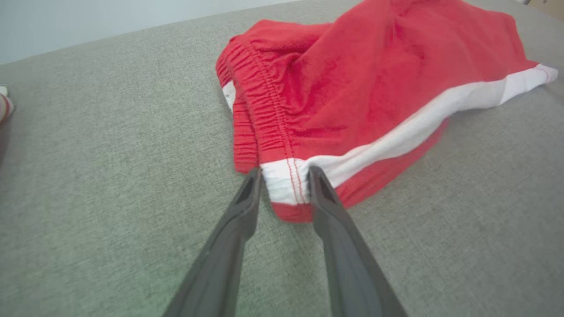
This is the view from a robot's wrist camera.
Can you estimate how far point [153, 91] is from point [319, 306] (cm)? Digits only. 18.3
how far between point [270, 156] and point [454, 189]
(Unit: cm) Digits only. 11.9
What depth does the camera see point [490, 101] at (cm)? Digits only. 17.0
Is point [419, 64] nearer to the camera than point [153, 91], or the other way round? point [419, 64]
